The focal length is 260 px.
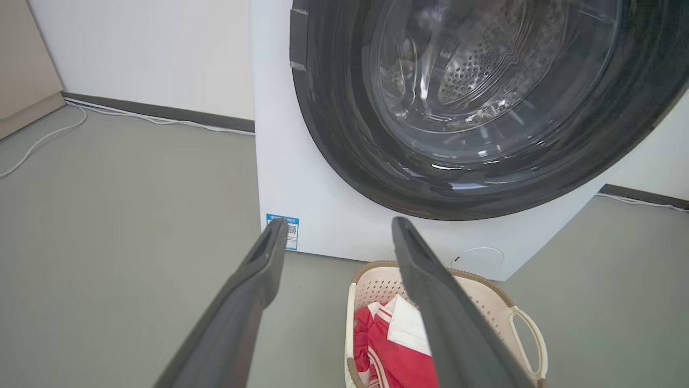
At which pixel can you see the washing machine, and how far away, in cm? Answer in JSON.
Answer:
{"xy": [280, 162], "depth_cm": 47.1}

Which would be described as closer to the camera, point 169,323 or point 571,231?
point 169,323

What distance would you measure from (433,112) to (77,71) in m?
1.378

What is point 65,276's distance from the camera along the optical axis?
512mm

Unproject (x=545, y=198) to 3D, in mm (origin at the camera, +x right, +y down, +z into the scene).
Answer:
(335, -12, 416)

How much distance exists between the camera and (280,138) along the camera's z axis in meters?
0.437

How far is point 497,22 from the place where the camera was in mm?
324

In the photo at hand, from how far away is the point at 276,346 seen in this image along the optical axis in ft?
1.641

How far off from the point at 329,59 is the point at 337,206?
27.2 cm

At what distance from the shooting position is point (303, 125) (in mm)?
416

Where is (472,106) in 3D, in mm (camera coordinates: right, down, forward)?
(206, -154, 403)

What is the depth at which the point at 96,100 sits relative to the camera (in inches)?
39.47

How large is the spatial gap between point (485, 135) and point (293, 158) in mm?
324

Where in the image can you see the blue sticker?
(293,237)

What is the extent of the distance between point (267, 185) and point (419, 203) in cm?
29.0

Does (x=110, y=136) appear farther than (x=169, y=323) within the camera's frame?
Yes

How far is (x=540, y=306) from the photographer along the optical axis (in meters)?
0.699

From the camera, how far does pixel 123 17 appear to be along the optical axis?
2.791 feet

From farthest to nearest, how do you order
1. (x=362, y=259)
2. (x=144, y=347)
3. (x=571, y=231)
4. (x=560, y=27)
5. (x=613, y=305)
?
1. (x=571, y=231)
2. (x=613, y=305)
3. (x=362, y=259)
4. (x=144, y=347)
5. (x=560, y=27)
